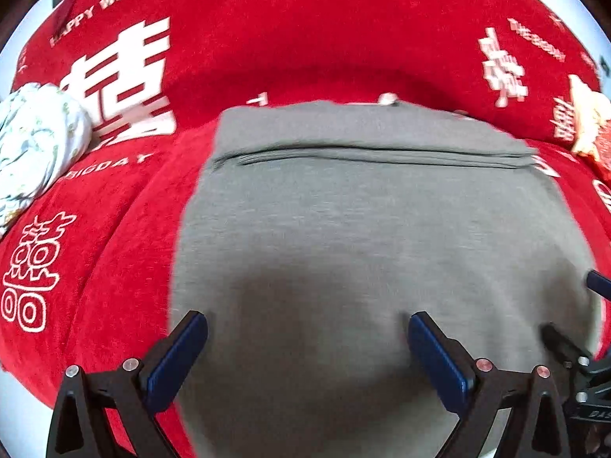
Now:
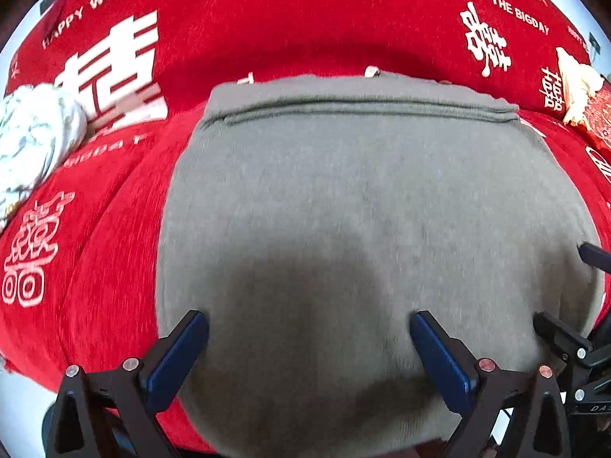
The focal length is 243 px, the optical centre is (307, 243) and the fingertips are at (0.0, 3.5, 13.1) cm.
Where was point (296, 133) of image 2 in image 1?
[313, 175]
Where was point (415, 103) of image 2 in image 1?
[437, 151]
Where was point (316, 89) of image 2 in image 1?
[335, 131]
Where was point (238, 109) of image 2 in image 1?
[252, 148]
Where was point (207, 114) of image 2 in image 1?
[219, 149]
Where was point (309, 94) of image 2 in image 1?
[328, 138]
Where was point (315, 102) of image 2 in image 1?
[334, 147]
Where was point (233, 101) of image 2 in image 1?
[248, 139]
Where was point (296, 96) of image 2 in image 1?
[314, 139]
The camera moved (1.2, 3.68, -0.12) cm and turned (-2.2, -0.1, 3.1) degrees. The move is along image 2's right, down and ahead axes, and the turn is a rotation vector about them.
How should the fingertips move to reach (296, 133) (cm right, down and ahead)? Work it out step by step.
Match in image 1: (313, 175)
Lens distortion: too large to triangulate
Depth by eye ≈ 18.2 cm
Right of the camera ≈ -0.8 cm
Down from the camera ≈ -8.9 cm
Offset = (right, down, depth) - fingertips = (-0.8, -8.9, 18.2) - (0.0, 3.5, 13.1) = (-0.8, -12.4, 5.1) cm
If I closed now, would that point be between the fingertips? no
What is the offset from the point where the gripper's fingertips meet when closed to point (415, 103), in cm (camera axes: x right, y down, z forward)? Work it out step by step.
Match in image 1: (437, 151)
Lens distortion: too large to triangulate
Depth by eye ≈ 19.8 cm
Right of the camera ≈ 11.0 cm
Down from the camera ≈ -14.1 cm
Offset = (right, down, depth) - fingertips = (11.0, -14.1, 19.8) - (0.0, 3.5, 13.1) = (11.0, -17.6, 6.7) cm
If I closed now, would that point be between the fingertips? no
